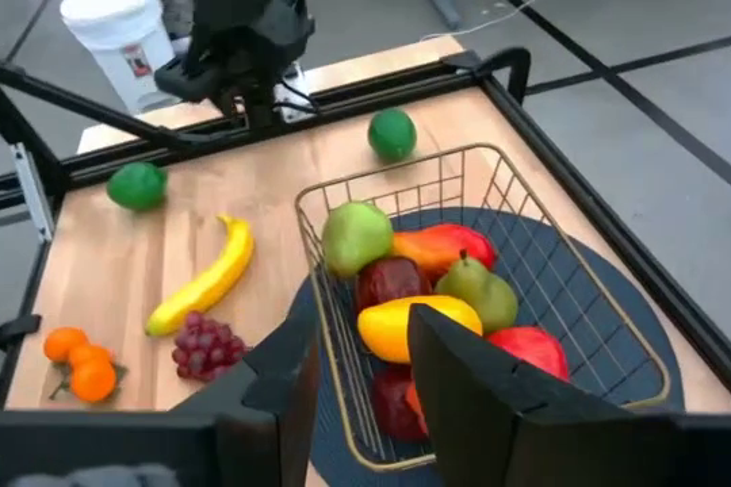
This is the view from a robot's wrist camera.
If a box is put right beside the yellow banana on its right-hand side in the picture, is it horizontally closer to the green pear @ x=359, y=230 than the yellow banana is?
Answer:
yes
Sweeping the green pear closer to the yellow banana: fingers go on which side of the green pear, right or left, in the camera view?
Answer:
right
